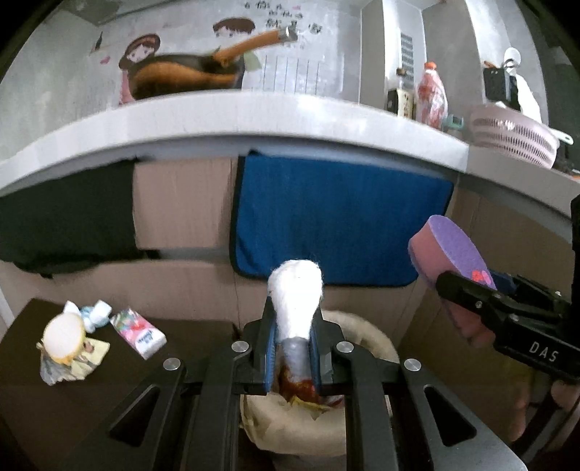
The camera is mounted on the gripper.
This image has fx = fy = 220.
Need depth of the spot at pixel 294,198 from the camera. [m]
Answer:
Roughly 0.288 m.
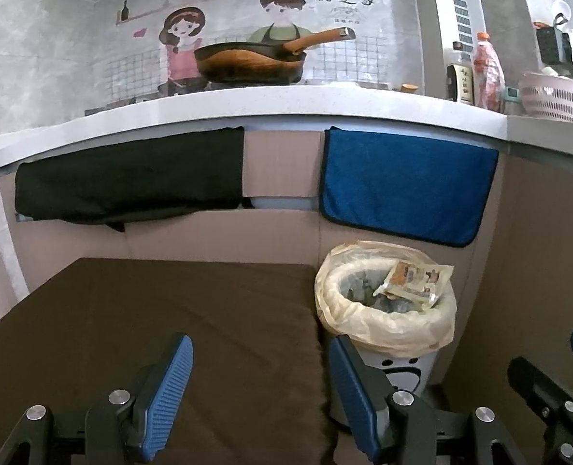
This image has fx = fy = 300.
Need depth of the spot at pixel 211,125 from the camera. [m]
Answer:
Roughly 0.529 m.
